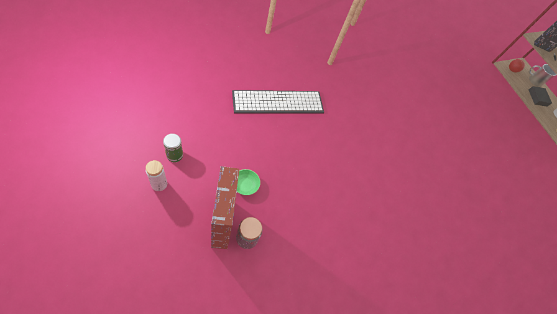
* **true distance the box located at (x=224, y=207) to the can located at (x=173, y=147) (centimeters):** 39
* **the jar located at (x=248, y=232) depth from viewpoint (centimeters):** 114
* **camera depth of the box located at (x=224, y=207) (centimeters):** 99
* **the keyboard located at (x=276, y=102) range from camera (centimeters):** 158
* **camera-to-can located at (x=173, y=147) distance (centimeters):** 125
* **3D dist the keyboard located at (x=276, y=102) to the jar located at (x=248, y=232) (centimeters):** 68
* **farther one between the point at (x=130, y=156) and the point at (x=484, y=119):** point at (x=484, y=119)
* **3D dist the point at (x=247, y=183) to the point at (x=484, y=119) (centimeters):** 135
